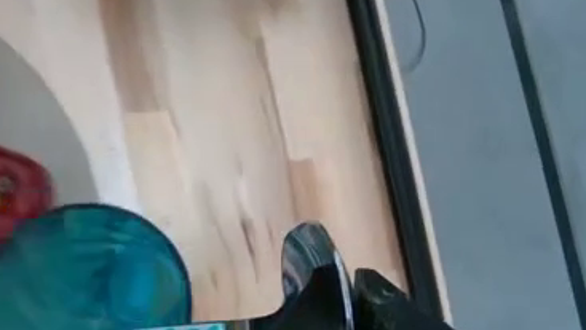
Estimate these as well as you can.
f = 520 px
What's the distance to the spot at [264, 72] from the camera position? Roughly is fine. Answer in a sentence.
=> The spot at [264, 72] sits about 457 millimeters away.
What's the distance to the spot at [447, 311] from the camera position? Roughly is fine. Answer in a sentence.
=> The spot at [447, 311] sits about 489 millimeters away.
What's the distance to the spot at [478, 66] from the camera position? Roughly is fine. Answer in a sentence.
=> The spot at [478, 66] sits about 1791 millimeters away.
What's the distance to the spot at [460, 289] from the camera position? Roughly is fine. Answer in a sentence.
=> The spot at [460, 289] sits about 1607 millimeters away.
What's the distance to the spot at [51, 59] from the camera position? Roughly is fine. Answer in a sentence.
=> The spot at [51, 59] sits about 381 millimeters away.
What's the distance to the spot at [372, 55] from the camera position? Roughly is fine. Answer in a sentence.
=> The spot at [372, 55] sits about 496 millimeters away.
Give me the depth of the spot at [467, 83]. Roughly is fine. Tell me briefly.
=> Roughly 1753 millimeters from the viewpoint.
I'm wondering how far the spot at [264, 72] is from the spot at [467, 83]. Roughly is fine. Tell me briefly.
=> Close to 1447 millimeters.
